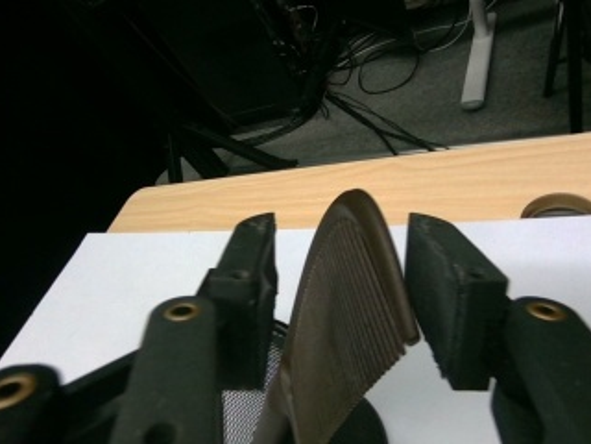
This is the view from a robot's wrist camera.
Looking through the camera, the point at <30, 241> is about 46 inches away.
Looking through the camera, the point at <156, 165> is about 63 inches away.
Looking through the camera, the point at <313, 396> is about 4 inches away.
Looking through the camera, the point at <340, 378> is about 3 inches away.
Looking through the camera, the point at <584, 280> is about 9 inches away.
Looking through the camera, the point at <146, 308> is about 16 inches away.
